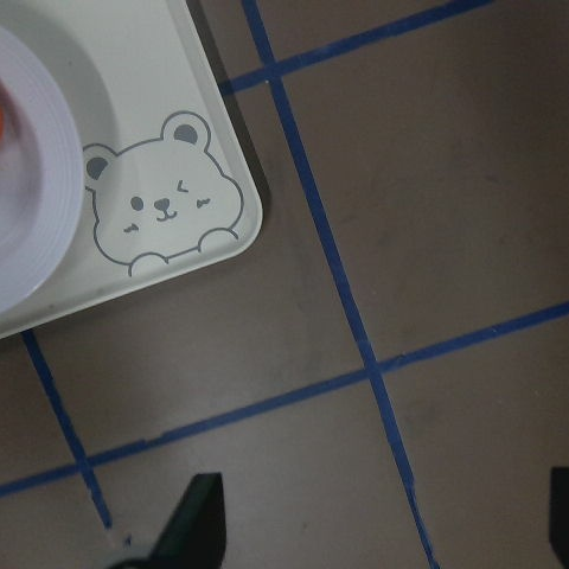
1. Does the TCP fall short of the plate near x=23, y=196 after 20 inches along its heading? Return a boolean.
false
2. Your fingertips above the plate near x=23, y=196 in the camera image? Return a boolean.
False.
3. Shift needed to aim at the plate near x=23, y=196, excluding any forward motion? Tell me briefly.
9.8 inches left and 3.7 inches up, roughly.
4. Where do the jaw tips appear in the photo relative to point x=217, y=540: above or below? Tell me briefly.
The jaw tips appear above point x=217, y=540 in the photo.
